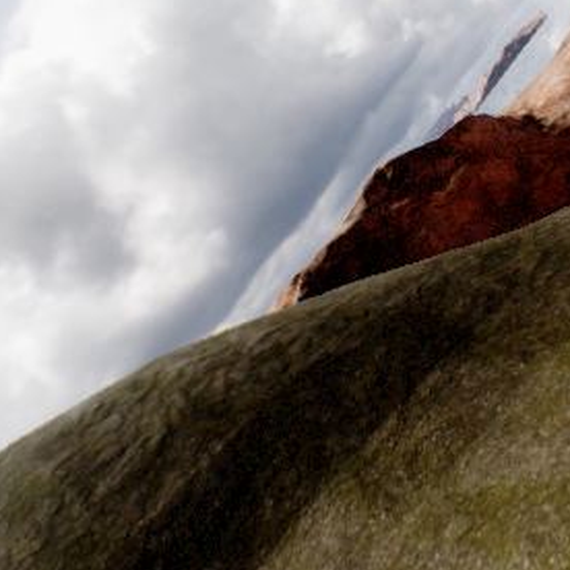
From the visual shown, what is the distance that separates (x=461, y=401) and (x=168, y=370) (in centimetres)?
850

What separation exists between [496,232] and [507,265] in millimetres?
14136

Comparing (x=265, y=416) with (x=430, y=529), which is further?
(x=265, y=416)

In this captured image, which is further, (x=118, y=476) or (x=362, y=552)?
(x=118, y=476)

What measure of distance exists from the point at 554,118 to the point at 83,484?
34741 mm

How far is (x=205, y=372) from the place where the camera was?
52.4 ft

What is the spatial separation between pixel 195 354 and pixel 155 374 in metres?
1.00

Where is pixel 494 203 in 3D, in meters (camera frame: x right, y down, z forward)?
(9.47, -3.65, 28.62)

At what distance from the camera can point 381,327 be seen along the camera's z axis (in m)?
14.0

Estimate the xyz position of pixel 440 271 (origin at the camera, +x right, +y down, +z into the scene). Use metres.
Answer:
(3.66, -0.35, 15.23)

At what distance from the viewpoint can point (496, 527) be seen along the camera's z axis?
26.0 ft

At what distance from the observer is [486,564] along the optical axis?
7546mm

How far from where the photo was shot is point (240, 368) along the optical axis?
597 inches

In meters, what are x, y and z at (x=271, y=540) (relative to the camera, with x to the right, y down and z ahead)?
(-0.04, 3.68, 11.34)

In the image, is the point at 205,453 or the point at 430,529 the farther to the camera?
the point at 205,453

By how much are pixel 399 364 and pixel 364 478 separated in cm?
246

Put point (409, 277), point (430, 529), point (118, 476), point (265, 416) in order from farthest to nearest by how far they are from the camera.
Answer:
point (409, 277) → point (118, 476) → point (265, 416) → point (430, 529)

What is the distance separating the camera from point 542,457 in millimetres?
8402

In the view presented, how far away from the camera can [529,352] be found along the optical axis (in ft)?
35.8

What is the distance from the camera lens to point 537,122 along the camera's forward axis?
1583 inches

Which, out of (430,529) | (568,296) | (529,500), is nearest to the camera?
(529,500)

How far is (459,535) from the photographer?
8.34 metres

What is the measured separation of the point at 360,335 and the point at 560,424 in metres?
5.73
